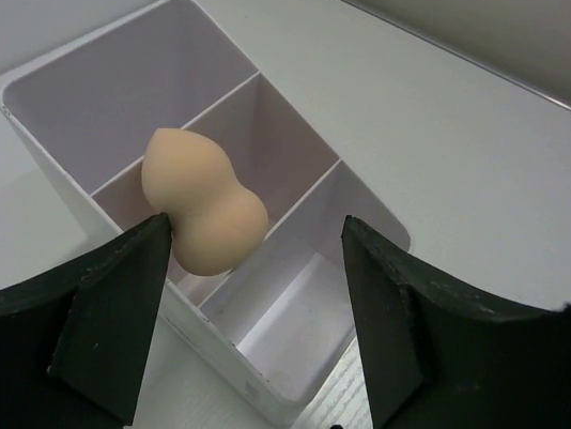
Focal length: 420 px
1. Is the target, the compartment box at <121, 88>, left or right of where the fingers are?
Left
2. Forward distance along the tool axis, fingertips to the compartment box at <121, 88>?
71 mm
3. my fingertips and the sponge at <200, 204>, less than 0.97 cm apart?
No
